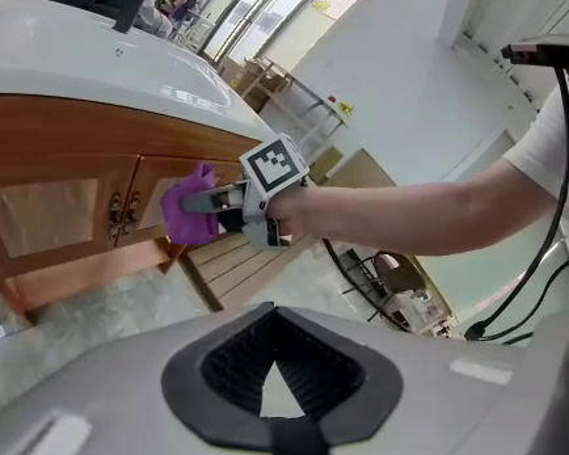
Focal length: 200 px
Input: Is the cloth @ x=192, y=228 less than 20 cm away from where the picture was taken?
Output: No
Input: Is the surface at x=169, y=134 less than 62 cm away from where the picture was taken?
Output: Yes
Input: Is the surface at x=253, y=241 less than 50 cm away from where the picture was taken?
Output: Yes
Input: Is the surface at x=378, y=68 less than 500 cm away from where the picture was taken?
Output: Yes
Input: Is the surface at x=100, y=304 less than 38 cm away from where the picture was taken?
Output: No
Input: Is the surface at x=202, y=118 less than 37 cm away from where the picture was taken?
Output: Yes
